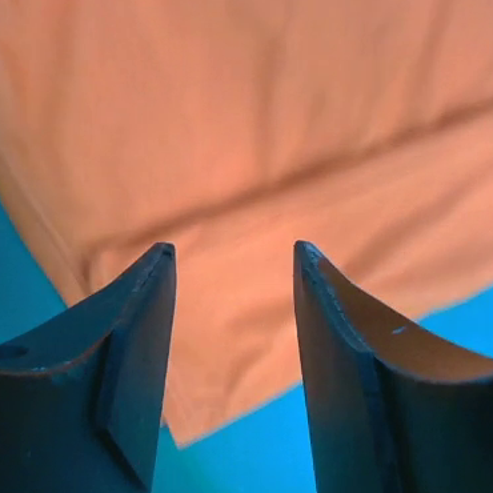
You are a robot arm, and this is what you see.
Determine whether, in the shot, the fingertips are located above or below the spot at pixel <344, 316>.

above

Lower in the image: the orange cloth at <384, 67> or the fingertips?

the fingertips

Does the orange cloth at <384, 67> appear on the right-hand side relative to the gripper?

yes

